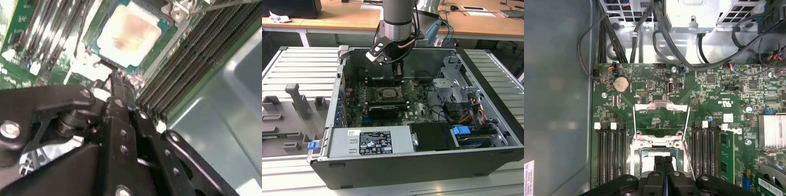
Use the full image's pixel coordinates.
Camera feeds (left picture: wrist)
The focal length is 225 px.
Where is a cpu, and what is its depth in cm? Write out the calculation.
Location: (132, 29)
Edges: (108, 61), (149, 4)
Span in pixels = sqrt((149 - 108)^2 + (61 - 4)^2) = 70 px
Real span ≈ 5.8 cm
Distance = focal length * real span / span in pixels = 225 * 5.8 / 70 = 18.6 cm
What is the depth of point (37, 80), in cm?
22.0
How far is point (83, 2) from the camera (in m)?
0.18
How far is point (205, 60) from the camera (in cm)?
20.1
